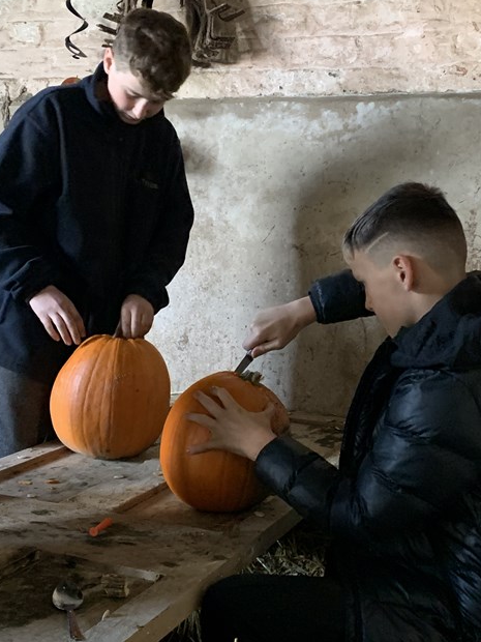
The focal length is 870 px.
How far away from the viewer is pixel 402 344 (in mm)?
1778

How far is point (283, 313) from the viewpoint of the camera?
246 centimetres

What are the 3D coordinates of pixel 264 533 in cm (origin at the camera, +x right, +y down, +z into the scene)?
(6, 51, 207)

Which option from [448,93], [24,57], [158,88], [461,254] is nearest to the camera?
[461,254]

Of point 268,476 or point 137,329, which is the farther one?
point 137,329

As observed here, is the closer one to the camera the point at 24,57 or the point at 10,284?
the point at 10,284

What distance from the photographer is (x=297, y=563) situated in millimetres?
2694

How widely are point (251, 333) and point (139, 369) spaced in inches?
14.4

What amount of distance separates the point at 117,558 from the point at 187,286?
1820mm

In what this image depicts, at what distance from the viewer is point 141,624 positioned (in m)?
1.57

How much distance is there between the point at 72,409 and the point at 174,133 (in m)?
1.07

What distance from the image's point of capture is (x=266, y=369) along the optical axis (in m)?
3.46

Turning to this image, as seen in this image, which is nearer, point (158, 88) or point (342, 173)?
point (158, 88)

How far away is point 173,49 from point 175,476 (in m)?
1.19

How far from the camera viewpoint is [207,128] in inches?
135

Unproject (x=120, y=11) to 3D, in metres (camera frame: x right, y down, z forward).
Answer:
(-0.46, -1.20, 3.37)

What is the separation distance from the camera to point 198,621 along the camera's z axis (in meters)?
2.34

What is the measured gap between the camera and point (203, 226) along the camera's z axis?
11.5 feet

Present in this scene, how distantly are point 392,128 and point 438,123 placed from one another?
0.17 metres

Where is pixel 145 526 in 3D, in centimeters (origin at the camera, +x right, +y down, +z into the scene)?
(-23, 49, 209)

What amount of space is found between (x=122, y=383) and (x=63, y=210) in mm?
628

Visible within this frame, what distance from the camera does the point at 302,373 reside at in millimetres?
3380

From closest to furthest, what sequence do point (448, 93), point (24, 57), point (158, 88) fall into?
point (158, 88)
point (448, 93)
point (24, 57)
